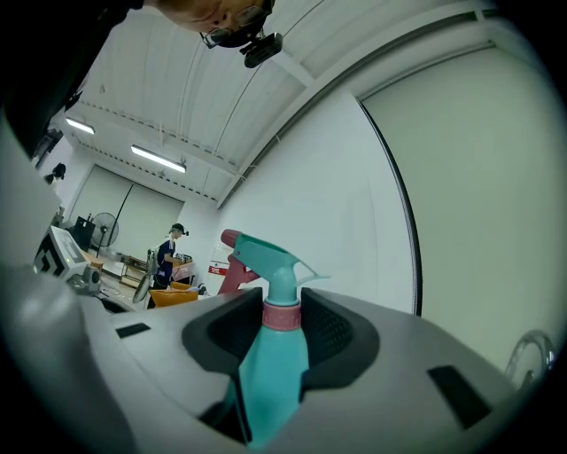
- 3D distance between the spot at pixel (200, 262) and the spot at pixel (306, 111): 3.88 metres
- the spot at pixel (315, 245) range from camera: 0.56 metres
- farther from camera (the spot at pixel (200, 262) vs the spot at pixel (306, 111)): The spot at pixel (200, 262)
- depth of the spot at pixel (255, 124): 1.53 metres
- real distance the spot at pixel (207, 247) to the spot at pixel (169, 170): 2.24 metres
- d(the spot at pixel (255, 124), the spot at pixel (331, 139)): 1.34 metres
- more remote of the spot at pixel (331, 139) and the spot at pixel (169, 170): The spot at pixel (169, 170)
